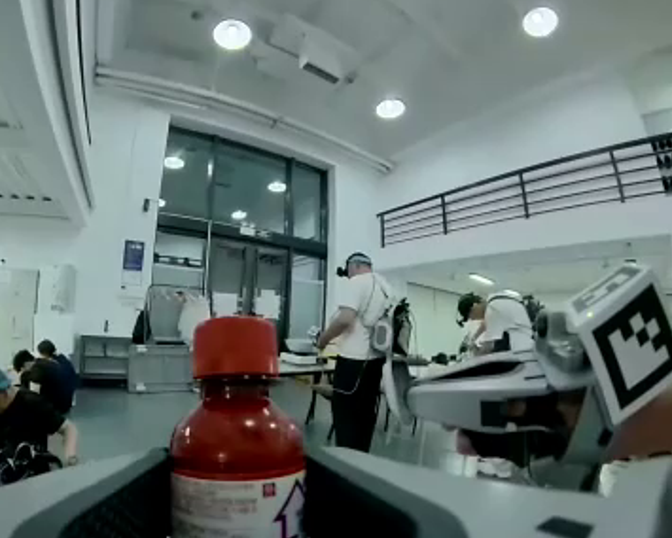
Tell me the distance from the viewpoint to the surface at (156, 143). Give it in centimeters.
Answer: ~391.7 cm
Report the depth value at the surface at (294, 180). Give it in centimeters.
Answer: ~602.0 cm
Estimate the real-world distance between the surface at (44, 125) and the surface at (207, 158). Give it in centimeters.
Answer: ~372.1 cm
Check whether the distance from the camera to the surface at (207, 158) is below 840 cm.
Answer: yes
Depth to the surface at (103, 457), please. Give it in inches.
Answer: ~52.2 in
